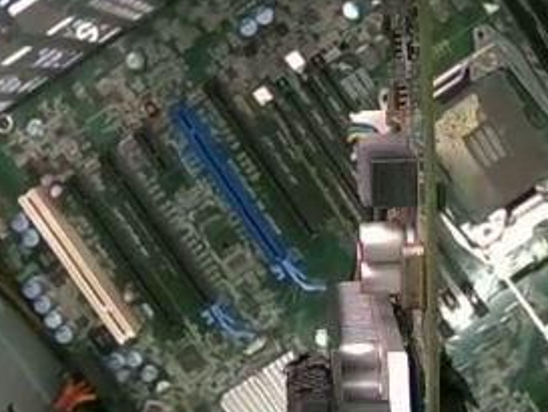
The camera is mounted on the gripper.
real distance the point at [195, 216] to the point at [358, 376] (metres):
0.275
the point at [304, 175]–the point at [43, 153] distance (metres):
0.128
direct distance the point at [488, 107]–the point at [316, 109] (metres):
0.084
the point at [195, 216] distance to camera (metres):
0.394
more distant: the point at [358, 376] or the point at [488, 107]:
point at [488, 107]
